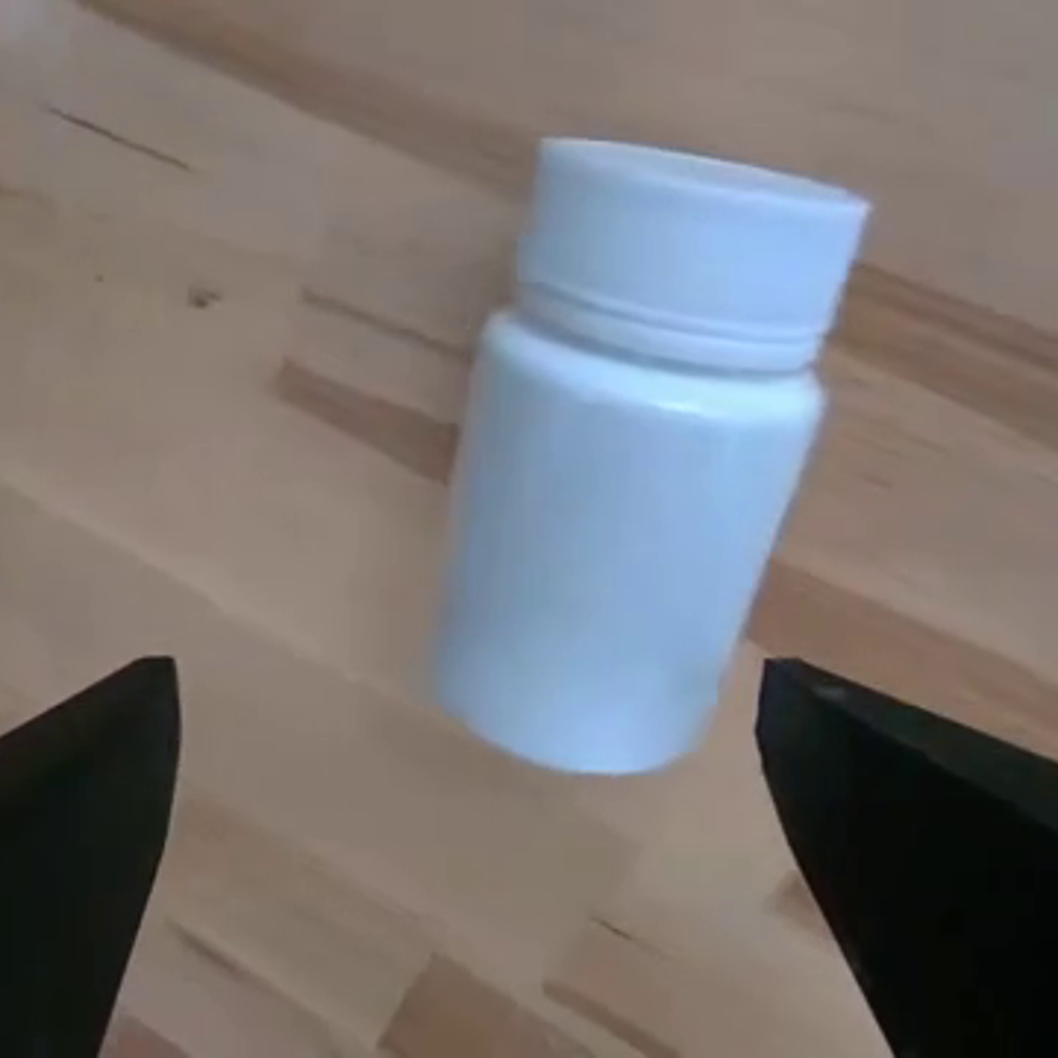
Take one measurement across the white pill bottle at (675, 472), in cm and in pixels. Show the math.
Actual size ≈ 3.8 cm
Edge pixels: (463, 425), (793, 498)
Apparent size = √((793 − 463)² + (498 − 425)²) = 338 px
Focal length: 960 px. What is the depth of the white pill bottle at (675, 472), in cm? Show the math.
Depth = focal length × actual size / apparent size = 960 × 3.8 / 338 = 10.8 cm
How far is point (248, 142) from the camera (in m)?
0.142
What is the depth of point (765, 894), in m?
0.159
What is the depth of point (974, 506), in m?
0.124
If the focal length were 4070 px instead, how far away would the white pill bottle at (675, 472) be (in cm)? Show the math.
Depth = focal length × actual size / apparent size = 4070 × 3.8 / 338 = 45.8 cm
